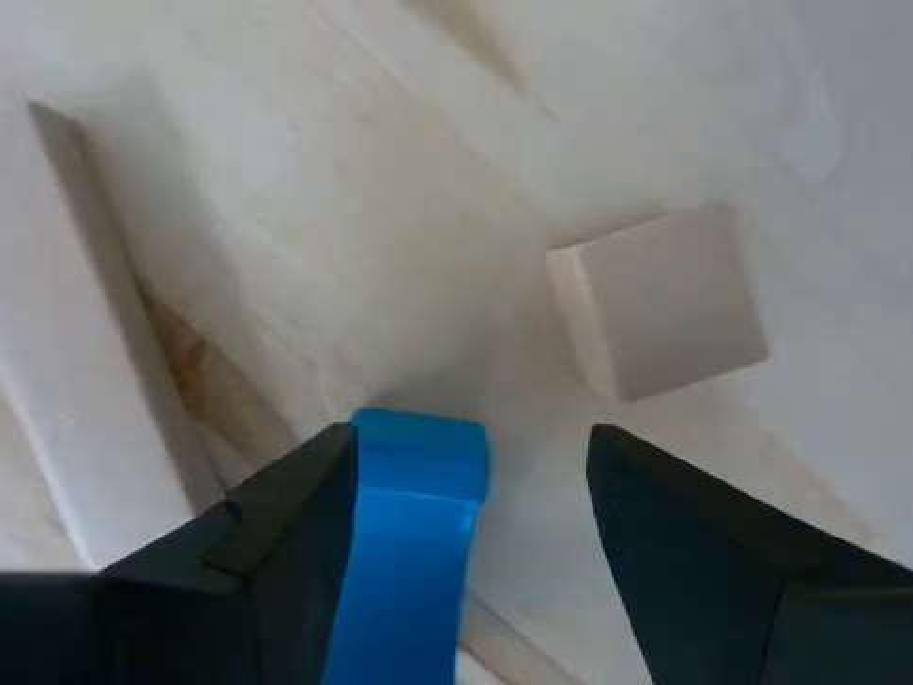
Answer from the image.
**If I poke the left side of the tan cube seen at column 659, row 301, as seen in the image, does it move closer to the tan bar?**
No

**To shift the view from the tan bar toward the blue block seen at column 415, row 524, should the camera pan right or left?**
Right

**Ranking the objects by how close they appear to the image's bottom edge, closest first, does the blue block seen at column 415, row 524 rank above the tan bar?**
Yes

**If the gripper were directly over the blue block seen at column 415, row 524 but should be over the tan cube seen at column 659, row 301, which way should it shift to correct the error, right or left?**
Right

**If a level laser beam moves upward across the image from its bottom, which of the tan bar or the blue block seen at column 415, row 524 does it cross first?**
The blue block

